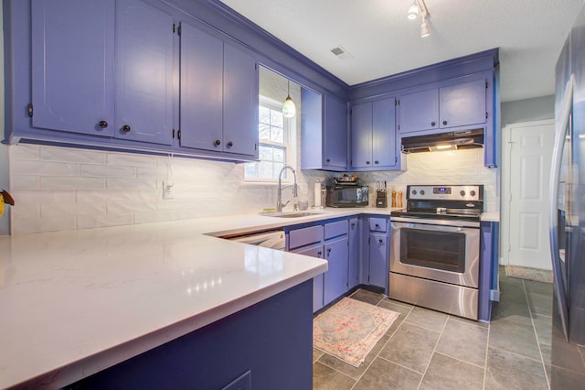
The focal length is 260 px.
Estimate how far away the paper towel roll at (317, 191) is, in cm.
331.2
